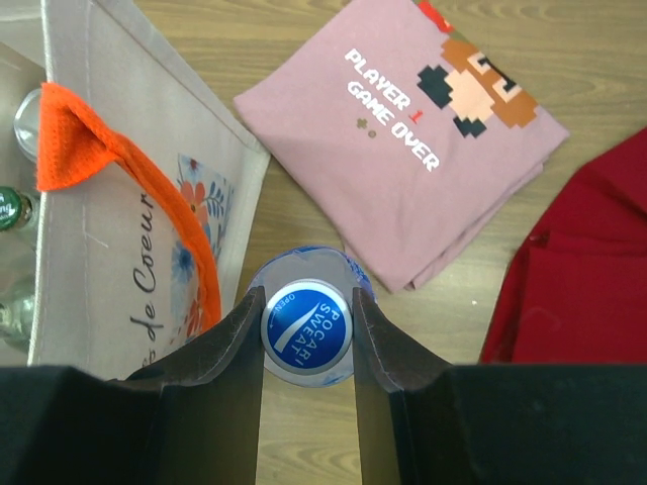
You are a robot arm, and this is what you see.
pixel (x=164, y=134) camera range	22.6 cm
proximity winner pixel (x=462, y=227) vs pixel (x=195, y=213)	Pixel (x=195, y=213)
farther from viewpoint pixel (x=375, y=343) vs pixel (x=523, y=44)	Pixel (x=523, y=44)
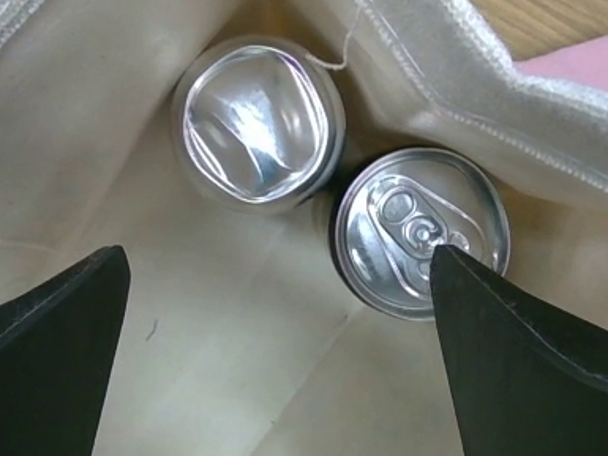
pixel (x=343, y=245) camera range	19.3 cm
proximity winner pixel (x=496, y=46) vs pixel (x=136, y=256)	Pixel (x=496, y=46)
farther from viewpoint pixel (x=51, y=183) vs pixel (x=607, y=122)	Pixel (x=51, y=183)
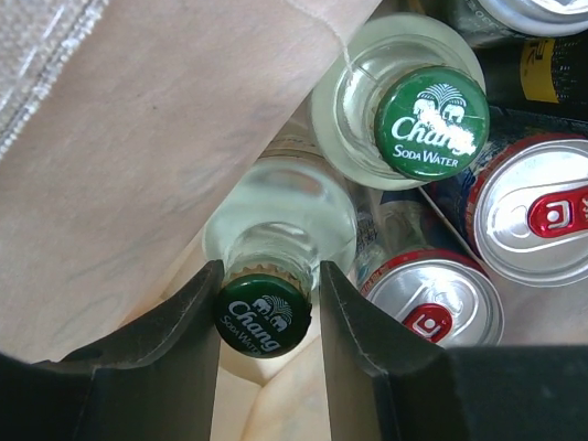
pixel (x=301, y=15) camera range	7.2 cm
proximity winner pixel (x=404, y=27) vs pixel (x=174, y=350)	Pixel (x=174, y=350)
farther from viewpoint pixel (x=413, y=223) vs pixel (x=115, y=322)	Pixel (x=413, y=223)
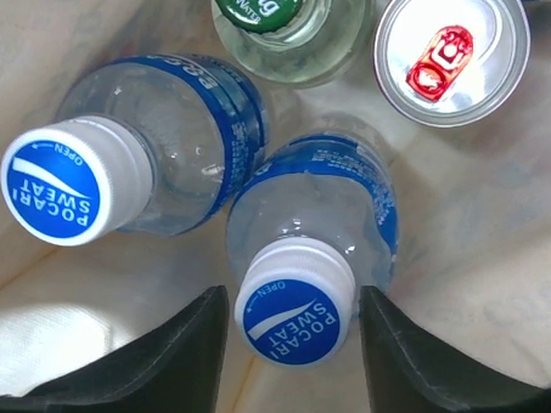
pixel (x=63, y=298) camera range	16.2 cm
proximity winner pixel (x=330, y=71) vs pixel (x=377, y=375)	Pixel (x=377, y=375)
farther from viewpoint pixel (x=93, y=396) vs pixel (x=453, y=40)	Pixel (x=453, y=40)
